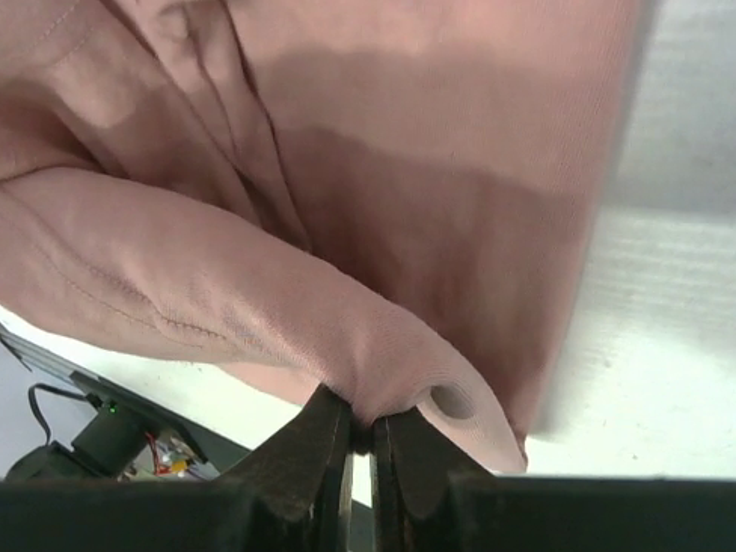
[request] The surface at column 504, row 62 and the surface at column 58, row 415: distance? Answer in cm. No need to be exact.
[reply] My estimate is 88 cm.
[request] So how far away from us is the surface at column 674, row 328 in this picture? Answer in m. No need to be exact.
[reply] Roughly 0.16 m.
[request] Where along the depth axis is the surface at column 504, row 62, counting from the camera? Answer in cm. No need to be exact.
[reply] About 13 cm from the camera.
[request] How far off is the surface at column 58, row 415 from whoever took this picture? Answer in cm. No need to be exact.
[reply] About 83 cm.
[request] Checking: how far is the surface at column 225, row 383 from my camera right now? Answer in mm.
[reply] 407 mm from the camera.
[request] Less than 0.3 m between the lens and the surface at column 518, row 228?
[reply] Yes.
